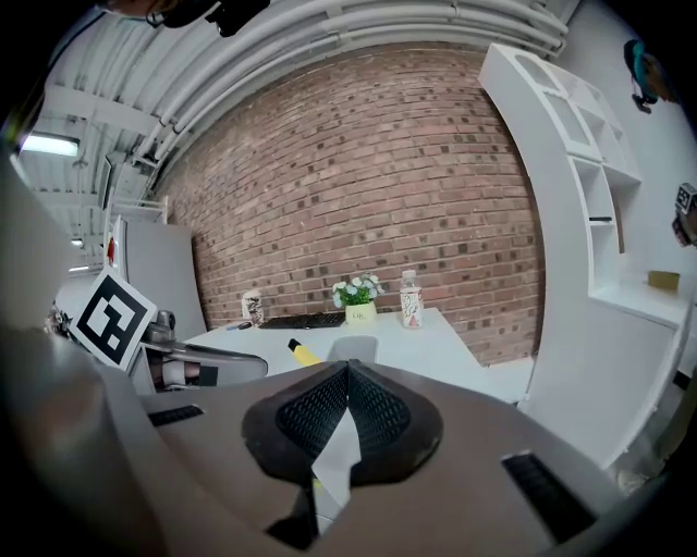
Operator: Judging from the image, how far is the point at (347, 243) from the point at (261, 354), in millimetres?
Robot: approx. 548 millimetres
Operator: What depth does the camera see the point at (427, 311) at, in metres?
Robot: approx. 0.592 metres
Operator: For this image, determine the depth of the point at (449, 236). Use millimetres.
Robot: approx. 613 millimetres
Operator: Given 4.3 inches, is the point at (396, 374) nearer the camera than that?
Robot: yep
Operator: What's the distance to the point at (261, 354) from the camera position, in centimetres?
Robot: approx. 46.5 centimetres
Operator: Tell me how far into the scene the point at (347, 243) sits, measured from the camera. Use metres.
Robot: approx. 0.719 metres
